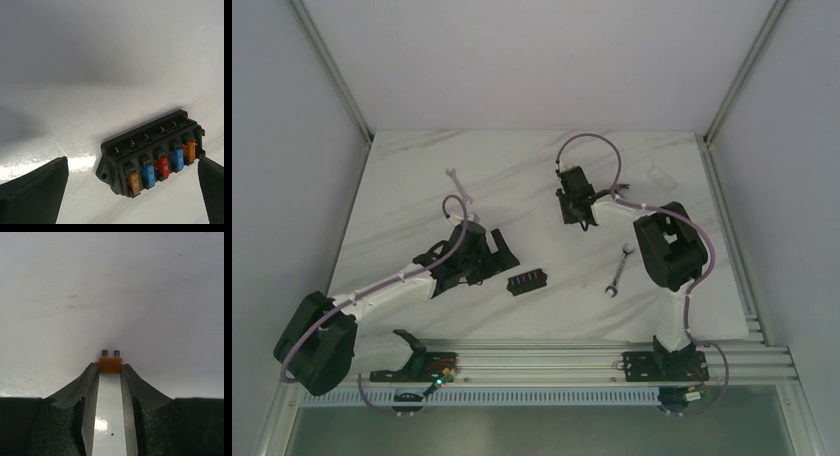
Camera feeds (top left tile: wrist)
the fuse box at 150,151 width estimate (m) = 0.053
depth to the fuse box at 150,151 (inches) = 7.5
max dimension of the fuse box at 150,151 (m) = 0.102
